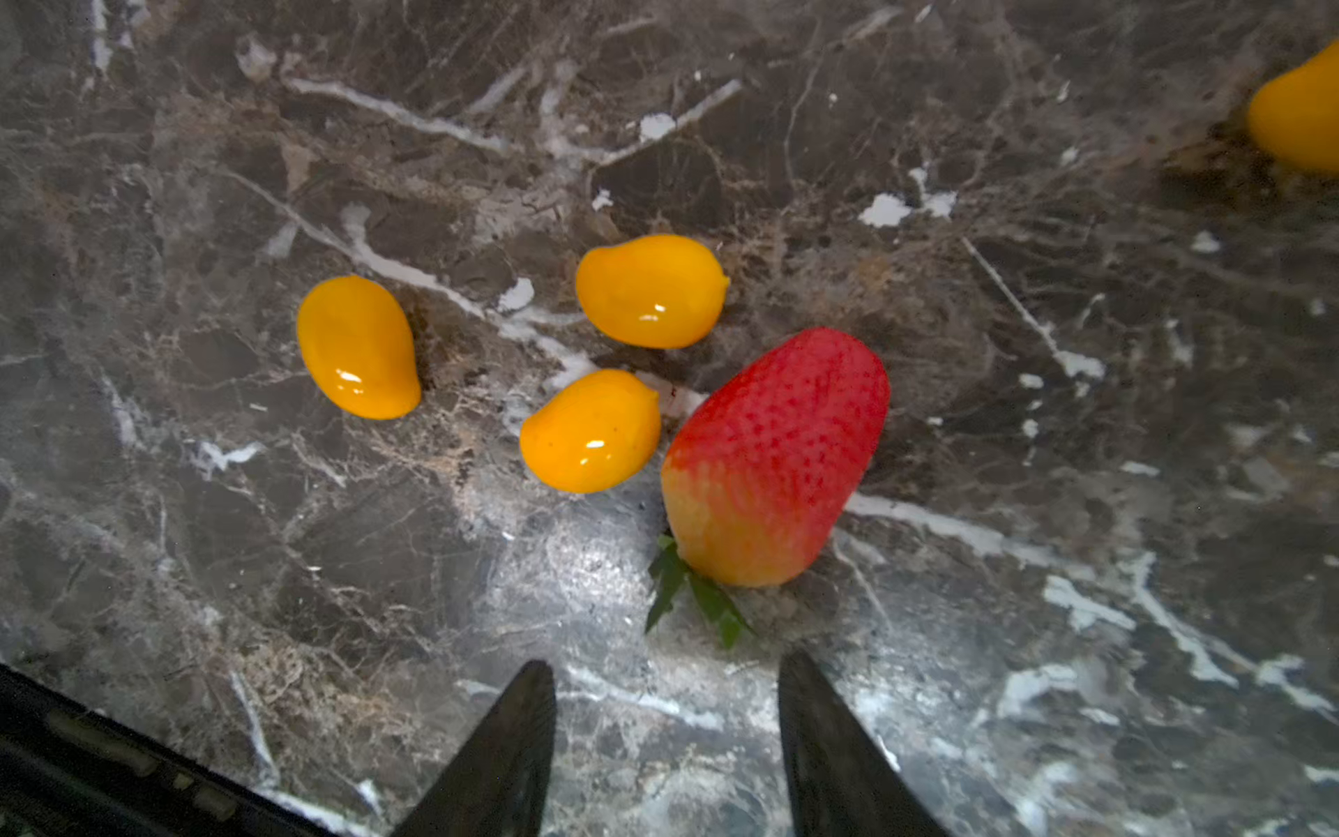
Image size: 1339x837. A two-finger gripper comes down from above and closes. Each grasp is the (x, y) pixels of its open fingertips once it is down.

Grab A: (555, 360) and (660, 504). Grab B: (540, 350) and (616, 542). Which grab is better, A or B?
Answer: B

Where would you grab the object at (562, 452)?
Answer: [[554, 338], [631, 539]]

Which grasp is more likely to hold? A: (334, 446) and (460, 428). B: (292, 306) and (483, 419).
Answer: B

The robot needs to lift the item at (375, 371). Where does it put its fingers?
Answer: [[295, 289], [485, 419]]

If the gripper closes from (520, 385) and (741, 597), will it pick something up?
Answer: No

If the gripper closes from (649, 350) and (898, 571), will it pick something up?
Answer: Yes

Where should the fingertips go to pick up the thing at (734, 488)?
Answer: [[642, 409], [877, 545]]

